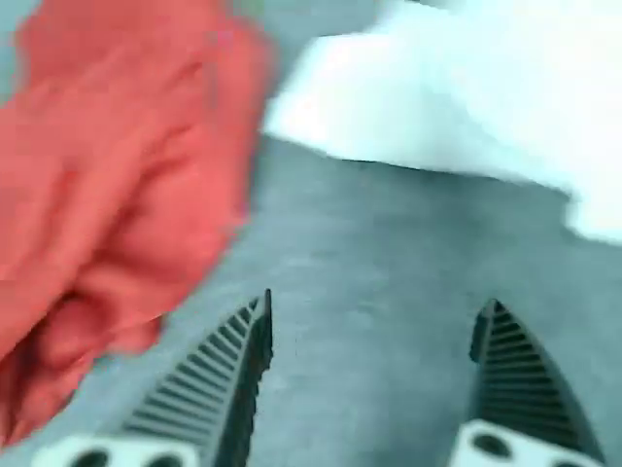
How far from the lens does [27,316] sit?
0.247 metres

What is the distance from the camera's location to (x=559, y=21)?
0.745 ft

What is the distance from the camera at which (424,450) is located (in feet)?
0.846

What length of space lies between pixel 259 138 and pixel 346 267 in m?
0.089

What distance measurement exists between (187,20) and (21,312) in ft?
0.606

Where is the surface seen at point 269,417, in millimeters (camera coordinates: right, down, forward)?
(-19, 112, 266)

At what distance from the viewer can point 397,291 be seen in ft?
0.845

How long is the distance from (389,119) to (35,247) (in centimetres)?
21.1

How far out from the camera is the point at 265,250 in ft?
0.842

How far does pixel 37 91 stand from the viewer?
251 millimetres

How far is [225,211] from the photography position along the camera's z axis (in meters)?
0.254

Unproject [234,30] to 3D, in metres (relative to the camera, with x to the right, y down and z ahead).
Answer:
(-0.036, -0.109, 0.242)

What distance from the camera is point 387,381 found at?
26.0 centimetres

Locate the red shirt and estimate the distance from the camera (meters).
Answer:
(118,157), 0.247 meters

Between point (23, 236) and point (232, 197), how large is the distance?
12.0cm
